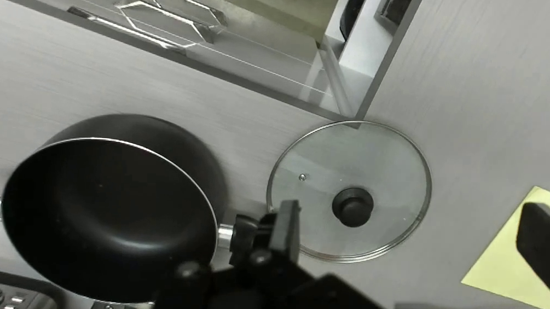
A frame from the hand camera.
the dark knob located at (354, 203) real width (metres) ... 0.059
estimated 3D distance, the lid located at (354, 172) to the dark knob located at (354, 203) (metres) ... 0.050
